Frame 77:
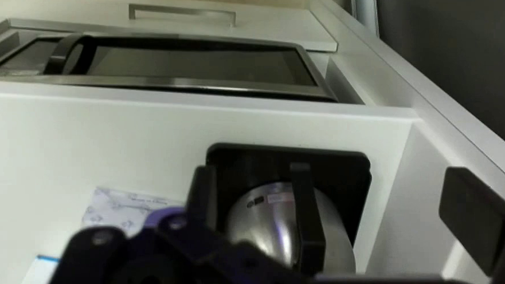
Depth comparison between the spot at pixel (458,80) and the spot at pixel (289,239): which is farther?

the spot at pixel (458,80)

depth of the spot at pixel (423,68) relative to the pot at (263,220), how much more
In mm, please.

402 millimeters

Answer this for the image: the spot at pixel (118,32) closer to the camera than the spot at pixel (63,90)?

no

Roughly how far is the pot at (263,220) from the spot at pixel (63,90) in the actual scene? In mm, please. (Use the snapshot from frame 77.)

290 millimeters

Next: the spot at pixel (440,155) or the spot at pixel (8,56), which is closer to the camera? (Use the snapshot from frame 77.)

the spot at pixel (440,155)

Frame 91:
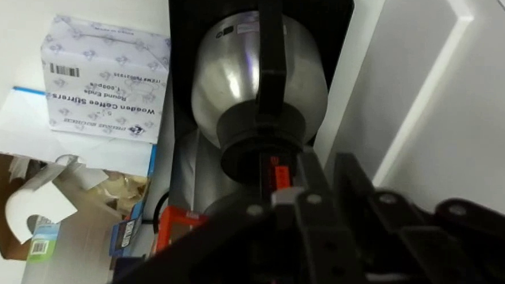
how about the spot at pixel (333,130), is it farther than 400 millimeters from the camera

yes

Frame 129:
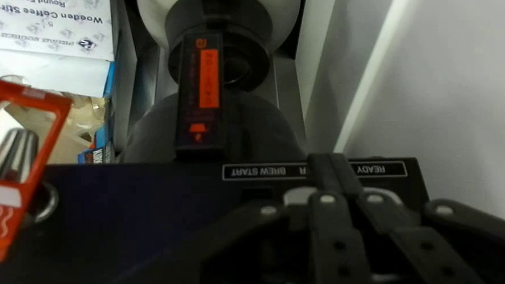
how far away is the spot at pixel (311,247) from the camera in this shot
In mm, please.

99 millimeters

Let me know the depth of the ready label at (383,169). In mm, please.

218 millimeters

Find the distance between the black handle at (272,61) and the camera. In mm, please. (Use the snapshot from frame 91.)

390 millimeters

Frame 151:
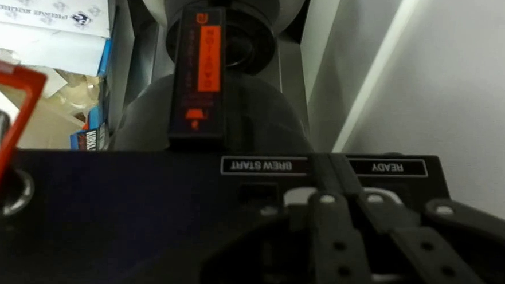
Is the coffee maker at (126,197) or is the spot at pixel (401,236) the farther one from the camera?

the coffee maker at (126,197)

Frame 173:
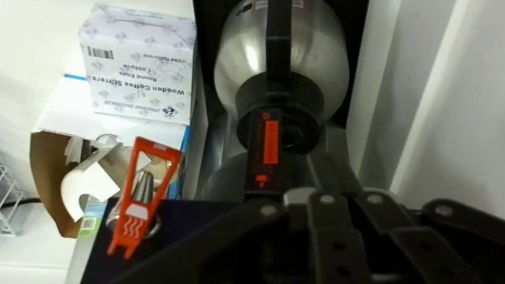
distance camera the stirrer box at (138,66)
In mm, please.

553 millimeters

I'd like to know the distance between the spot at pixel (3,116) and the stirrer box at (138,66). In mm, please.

358 millimeters

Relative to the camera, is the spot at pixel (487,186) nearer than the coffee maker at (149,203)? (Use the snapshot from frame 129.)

no

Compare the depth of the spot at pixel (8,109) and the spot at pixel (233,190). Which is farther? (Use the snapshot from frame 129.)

the spot at pixel (8,109)

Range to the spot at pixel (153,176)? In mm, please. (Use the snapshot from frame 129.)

202 millimeters

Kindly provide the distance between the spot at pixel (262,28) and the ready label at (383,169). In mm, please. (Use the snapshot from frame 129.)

205 millimeters

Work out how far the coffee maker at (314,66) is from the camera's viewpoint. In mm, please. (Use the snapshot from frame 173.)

476 millimeters

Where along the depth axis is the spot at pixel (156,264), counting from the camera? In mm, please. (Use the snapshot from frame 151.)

97 millimeters

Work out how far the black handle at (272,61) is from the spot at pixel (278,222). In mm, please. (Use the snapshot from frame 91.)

284 millimeters

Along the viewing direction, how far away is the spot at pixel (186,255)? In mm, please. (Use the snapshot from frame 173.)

100 millimeters

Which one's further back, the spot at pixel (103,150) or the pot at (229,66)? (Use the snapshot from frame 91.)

the spot at pixel (103,150)

